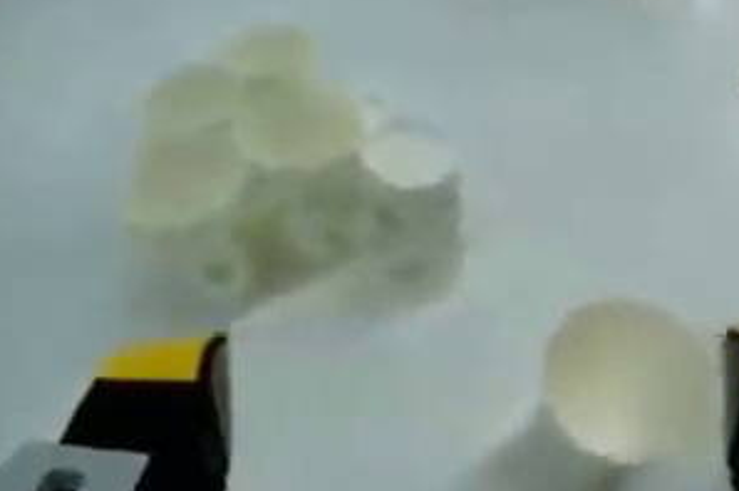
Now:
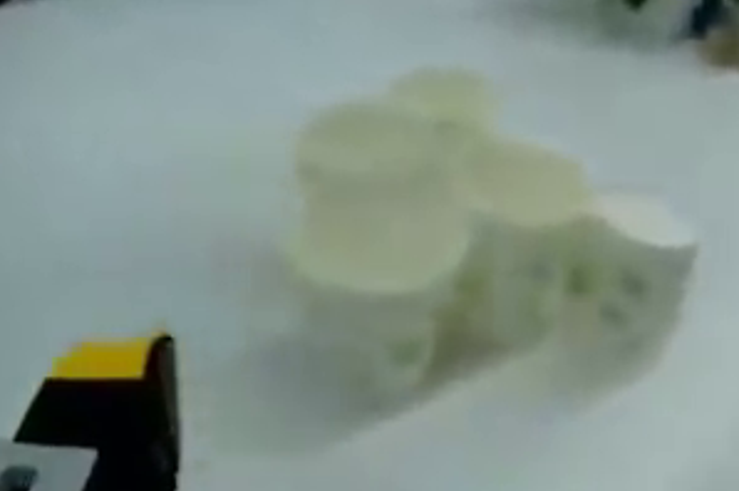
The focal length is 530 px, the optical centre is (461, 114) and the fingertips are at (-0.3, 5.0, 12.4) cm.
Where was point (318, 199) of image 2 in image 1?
[148, 156]
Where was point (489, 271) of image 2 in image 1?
[274, 207]
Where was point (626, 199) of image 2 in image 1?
[398, 142]
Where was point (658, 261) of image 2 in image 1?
[409, 199]
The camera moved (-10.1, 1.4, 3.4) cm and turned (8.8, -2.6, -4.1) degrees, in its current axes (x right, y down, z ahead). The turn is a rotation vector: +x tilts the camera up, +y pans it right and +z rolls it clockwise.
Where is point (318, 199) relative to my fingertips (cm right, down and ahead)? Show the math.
Same point in image 1: (148, 156)
Lens distortion: too large to triangulate
Estimated depth: about 21.9 cm
Right of the camera: about -6.1 cm
Down from the camera: about 3.7 cm
Offset = (right, down, depth) - fingertips = (-6.1, 3.7, 21.9) - (-0.3, 5.0, 12.4) = (-5.8, -1.3, 9.5) cm
Between the fingers? no
